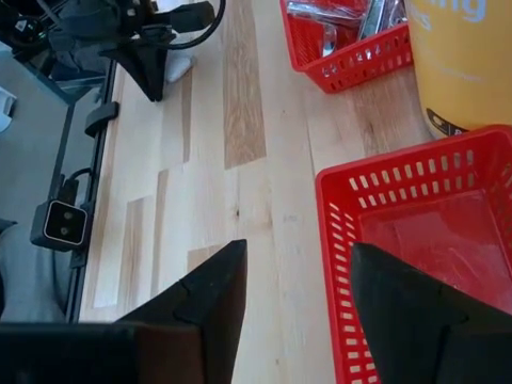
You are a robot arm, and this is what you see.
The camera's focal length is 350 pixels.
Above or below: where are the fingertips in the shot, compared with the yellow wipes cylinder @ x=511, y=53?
below

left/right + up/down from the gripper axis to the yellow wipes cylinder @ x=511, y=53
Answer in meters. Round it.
right: 0.09m, then up: 0.06m

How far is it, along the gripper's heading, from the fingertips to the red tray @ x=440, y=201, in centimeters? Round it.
13cm

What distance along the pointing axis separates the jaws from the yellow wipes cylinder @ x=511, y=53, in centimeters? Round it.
6cm

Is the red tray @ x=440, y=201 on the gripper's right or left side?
right

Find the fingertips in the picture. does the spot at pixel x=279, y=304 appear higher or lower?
lower

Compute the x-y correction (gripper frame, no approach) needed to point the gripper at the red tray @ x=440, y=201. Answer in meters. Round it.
right: 0.11m, then down: 0.03m

